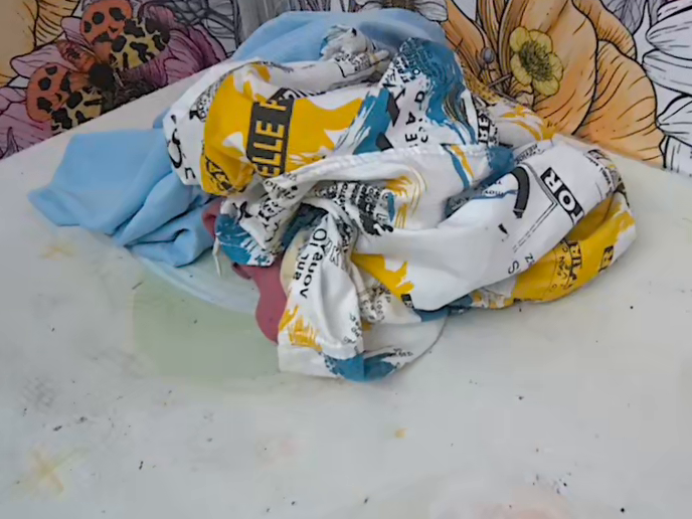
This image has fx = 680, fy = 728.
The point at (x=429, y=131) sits 14.4 in from the camera.
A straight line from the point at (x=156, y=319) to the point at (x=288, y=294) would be 4.7 in long.
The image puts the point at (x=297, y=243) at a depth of 15.4 in.
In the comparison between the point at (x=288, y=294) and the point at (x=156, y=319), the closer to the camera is the point at (x=288, y=294).
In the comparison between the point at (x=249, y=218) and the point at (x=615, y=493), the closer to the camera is the point at (x=615, y=493).
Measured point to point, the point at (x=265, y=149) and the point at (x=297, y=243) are 2.1 in apart.
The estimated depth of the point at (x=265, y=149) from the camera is 14.5 in.
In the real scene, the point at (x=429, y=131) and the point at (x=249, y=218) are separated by 4.8 in, point to point.
